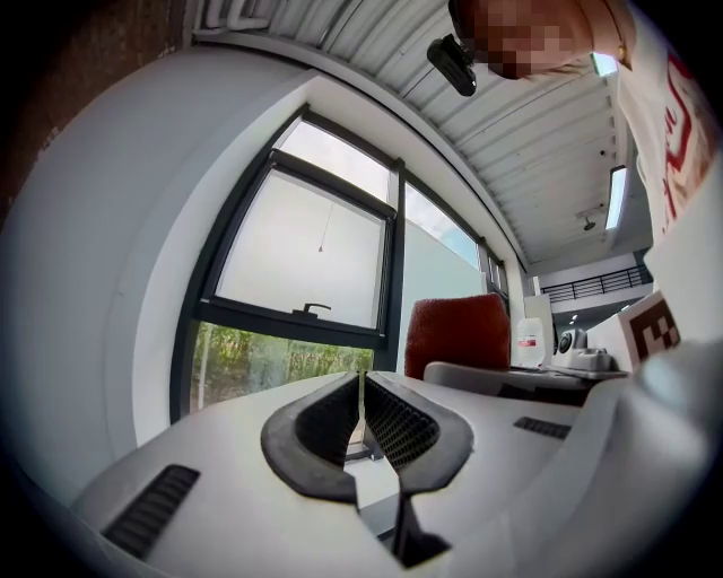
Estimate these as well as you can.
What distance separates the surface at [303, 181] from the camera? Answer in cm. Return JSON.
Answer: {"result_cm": 84.7}
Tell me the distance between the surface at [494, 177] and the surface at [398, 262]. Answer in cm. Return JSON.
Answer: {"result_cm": 190.5}
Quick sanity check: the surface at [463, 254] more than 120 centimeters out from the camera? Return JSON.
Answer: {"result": true}
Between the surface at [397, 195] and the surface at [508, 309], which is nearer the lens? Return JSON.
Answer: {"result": "surface at [397, 195]"}
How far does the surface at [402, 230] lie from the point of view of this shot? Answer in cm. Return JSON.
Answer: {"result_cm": 109.8}
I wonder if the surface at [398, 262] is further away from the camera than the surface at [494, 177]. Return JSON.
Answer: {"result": false}
